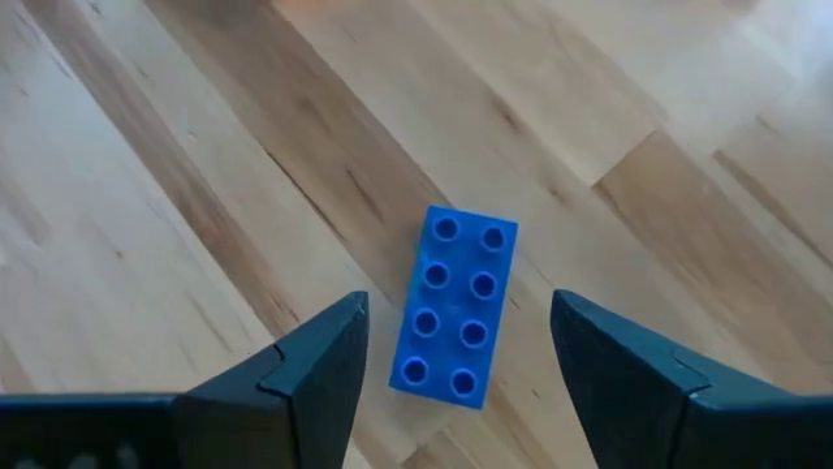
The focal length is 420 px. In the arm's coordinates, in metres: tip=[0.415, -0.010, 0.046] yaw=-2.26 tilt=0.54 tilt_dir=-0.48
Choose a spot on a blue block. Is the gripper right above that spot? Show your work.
Blue block: pixel (454, 306)
Spot straight below the gripper: (469, 307)
Gap right in the image ~ -0.005 m
Gap up in the image ~ 0.000 m
Image right, in the arm's axes = (cos(yaw), sin(yaw)) = (cos(-2.26), sin(-2.26)) = (-0.636, -0.772)
Image up, in the arm's axes = (-sin(yaw), cos(yaw)) = (0.772, -0.636)
Move = gap right * image right + gap up * image up = -0.005 * (-0.636, -0.772) + 0.000 * (0.772, -0.636) = (0.003, 0.004) m
Target = tip + move = (0.415, -0.010) + (0.003, 0.004) = (0.418, -0.006) m
Length of the move = sqrt(0.003**2 + 0.004**2) = 0.005 m
Lined up (within 0.02 m)? 0.005 < 0.02, so yes
